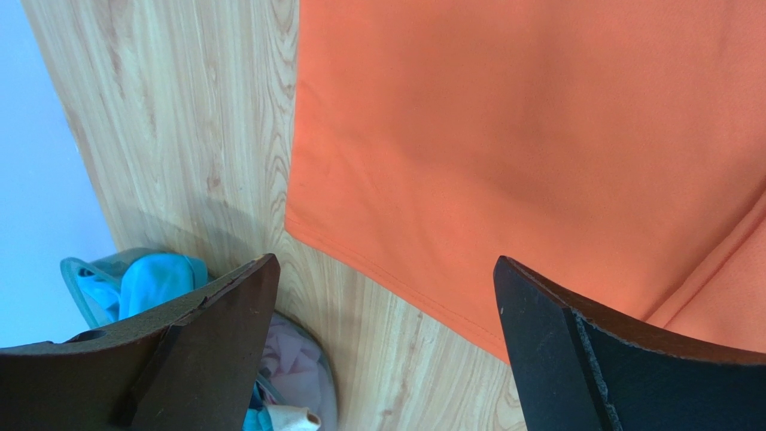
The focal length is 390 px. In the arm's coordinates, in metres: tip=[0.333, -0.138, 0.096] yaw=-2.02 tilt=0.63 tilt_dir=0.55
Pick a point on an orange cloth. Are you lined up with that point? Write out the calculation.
Orange cloth: at (533, 130)
Going straight down, the gripper lands at: (471, 183)
Error right in the image ≈ 0.026 m
Error up in the image ≈ 0.035 m
Image right, in the arm's axes = (cos(yaw), sin(yaw)) = (cos(-2.02), sin(-2.02)) = (-0.434, -0.901)
Image up, in the arm's axes = (-sin(yaw), cos(yaw)) = (0.901, -0.434)
Move = error right × image right + error up × image up = 0.026 × (-0.434, -0.901) + 0.035 × (0.901, -0.434) = (0.020, -0.039) m
Goal = tip + move = (0.333, -0.138) + (0.020, -0.039) = (0.353, -0.177) m
Length of the move = √(0.020² + (-0.039)²) = 0.044 m
Lined up (within 0.02 m)? 0.044 ≥ 0.02, so no
